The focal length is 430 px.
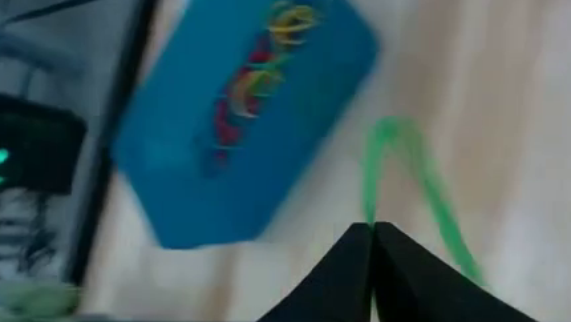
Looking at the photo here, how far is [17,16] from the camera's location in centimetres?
400.7

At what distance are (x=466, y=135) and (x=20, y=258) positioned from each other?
3413 mm

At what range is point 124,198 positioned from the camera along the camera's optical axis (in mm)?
452

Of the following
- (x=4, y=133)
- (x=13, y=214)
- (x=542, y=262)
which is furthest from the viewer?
(x=13, y=214)

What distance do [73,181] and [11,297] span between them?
270.3cm

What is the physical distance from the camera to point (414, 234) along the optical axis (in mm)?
223

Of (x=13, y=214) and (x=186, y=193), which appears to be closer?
(x=186, y=193)

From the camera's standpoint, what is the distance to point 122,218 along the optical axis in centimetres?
44.6

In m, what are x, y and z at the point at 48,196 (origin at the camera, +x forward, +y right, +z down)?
(2.967, -1.522, 0.230)

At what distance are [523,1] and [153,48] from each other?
0.38 m

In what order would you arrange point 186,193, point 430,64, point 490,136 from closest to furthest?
point 490,136 → point 430,64 → point 186,193

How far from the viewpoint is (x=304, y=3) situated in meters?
0.31

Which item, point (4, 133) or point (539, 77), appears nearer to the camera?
point (539, 77)

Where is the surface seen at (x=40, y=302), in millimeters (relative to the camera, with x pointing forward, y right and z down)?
(313, -167, 98)

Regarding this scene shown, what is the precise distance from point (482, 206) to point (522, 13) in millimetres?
100

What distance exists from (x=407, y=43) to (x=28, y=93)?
10.718ft

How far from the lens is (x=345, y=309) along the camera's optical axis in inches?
2.46

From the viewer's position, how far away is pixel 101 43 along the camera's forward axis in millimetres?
2896

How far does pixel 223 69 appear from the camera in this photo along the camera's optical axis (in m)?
0.35

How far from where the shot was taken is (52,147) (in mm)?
2690

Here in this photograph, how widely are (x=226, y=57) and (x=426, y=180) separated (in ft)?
0.64

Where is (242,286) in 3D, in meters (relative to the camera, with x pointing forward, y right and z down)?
(0.308, -0.030, 0.089)

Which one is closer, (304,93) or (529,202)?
(529,202)
